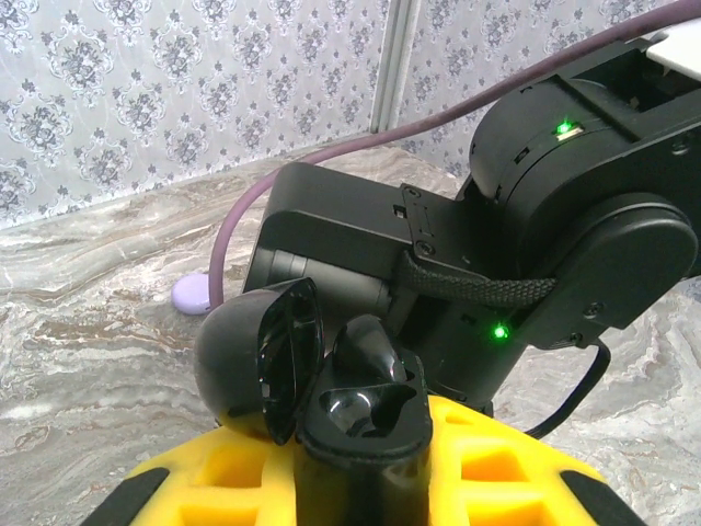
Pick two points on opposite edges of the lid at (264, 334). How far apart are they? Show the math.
Physical span ≈ 2.6 cm
Edges: (232, 425), (283, 283)
Span in the image = √((283 − 232)² + (425 − 283)²) = 151 px
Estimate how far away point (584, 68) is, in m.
0.15
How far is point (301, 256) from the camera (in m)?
0.15
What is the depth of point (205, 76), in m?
0.60
